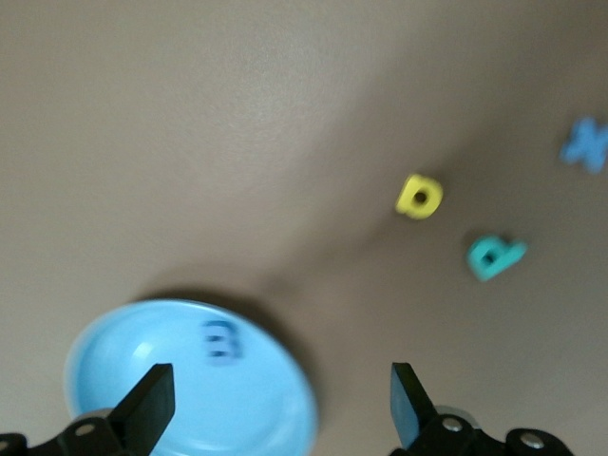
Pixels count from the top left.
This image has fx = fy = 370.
Which one is more in the foreground, the spot at x=166, y=14 or the spot at x=404, y=315? Reply in plain English.
It's the spot at x=166, y=14.

depth of the spot at x=467, y=232
Round it. Reply in plain English.
Around 25 centimetres.

how far apart the spot at x=166, y=14 and the spot at x=467, y=232
Round it. Reply in plain English.
The distance is about 24 centimetres.

Estimate the distance from the camera to the spot at x=482, y=87. Round it. Reply in plain English.
Approximately 22 centimetres.

